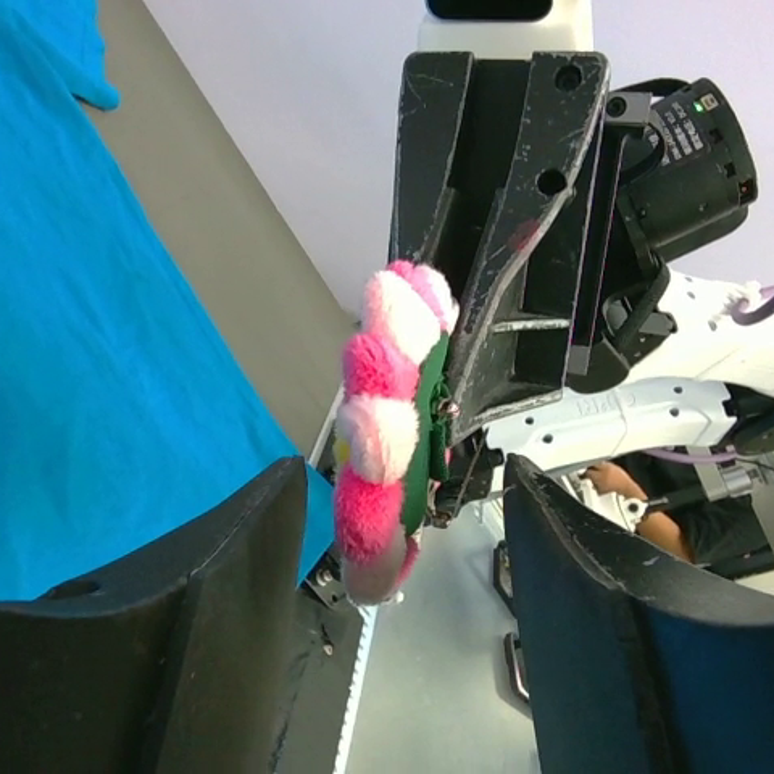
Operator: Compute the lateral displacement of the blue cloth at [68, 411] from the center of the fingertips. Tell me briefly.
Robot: Something like 18.3 cm to the left.
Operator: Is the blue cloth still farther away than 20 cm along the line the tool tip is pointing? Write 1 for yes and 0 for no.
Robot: 0
